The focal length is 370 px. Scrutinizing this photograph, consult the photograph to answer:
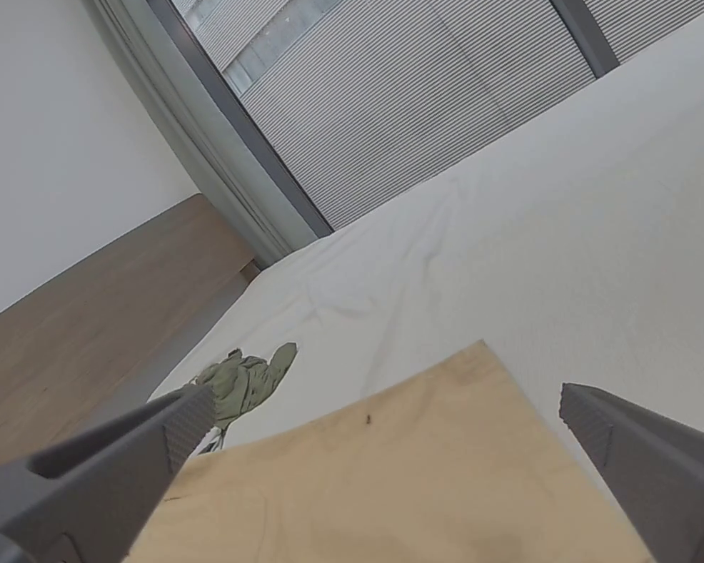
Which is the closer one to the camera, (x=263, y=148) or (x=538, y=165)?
(x=538, y=165)

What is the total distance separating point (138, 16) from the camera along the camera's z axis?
4.298 ft

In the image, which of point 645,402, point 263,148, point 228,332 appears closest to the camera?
point 645,402

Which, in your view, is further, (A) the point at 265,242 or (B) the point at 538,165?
(A) the point at 265,242

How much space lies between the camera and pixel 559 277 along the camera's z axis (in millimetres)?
360

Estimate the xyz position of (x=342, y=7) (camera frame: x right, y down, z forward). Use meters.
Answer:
(-0.058, -1.088, 1.232)

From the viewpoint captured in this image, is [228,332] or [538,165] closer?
[538,165]

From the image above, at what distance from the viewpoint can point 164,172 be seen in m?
1.565

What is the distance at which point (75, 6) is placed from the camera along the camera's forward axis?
133.0 centimetres

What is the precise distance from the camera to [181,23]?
148.8 centimetres

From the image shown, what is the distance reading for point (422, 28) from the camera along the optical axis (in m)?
1.177

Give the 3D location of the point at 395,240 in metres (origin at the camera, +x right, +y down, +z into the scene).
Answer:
(0.101, -0.092, 0.845)

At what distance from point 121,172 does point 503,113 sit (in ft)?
5.239

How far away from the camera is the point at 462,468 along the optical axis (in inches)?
10.41

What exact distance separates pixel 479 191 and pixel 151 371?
114.8cm

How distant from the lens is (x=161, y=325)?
1.257m

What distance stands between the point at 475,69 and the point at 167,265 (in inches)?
55.18

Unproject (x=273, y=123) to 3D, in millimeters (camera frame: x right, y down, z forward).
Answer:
(-386, -740, 1645)

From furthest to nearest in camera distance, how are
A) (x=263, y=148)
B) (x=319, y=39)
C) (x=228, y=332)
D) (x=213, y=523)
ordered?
(x=263, y=148)
(x=319, y=39)
(x=228, y=332)
(x=213, y=523)

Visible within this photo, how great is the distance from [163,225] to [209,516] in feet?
4.168

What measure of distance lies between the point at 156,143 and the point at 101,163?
309mm

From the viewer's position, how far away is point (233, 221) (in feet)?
5.426

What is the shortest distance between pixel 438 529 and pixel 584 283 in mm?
254
